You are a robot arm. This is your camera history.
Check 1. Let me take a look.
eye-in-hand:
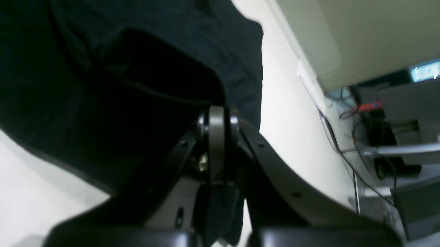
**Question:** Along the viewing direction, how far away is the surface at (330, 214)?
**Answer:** 49 mm.

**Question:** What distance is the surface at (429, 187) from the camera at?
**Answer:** 703 mm.

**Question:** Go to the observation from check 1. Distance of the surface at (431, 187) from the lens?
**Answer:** 702 mm.

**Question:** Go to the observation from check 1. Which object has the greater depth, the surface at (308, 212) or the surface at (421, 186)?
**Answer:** The surface at (421, 186).

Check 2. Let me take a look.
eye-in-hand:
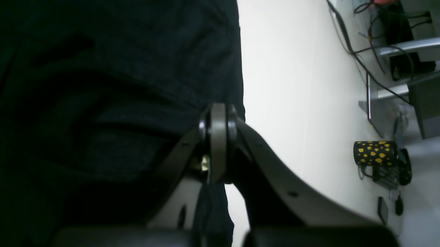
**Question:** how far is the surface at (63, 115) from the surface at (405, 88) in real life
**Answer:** 1009 mm.

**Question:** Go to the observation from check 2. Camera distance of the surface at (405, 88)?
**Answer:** 707 mm.

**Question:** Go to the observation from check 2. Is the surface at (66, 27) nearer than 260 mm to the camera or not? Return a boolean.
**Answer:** True

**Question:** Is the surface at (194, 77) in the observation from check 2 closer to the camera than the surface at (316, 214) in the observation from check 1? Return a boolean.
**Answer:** False

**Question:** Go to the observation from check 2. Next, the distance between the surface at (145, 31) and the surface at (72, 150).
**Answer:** 133 mm.

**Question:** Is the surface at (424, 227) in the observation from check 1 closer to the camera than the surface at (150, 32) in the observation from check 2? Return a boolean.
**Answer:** False

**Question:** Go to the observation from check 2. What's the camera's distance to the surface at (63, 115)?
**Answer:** 151 mm.

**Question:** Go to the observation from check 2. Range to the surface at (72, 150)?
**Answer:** 156 mm.

